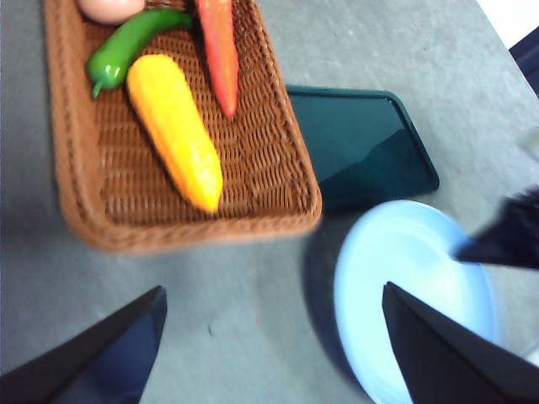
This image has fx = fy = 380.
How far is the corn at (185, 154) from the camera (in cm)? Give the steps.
Physical size ≈ 13.8 cm
Opposite edges: (144, 55), (210, 212)
Size in the image = √((210 − 144)² + (212 − 55)²) = 170 px
Depth = focal length × physical size / size in the image = 380 × 13.8 / 170 = 30.8 cm
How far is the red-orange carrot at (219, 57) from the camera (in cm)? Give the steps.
Physical size ≈ 2.9 cm
Opposite edges: (207, 60), (236, 55)
Size in the image = √((236 − 207)² + (60 − 55)²) = 29 px
Depth = focal length × physical size / size in the image = 380 × 2.9 / 29 = 38.0 cm
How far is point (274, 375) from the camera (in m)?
0.31
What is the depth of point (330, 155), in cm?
45.2
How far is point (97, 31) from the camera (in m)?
0.35
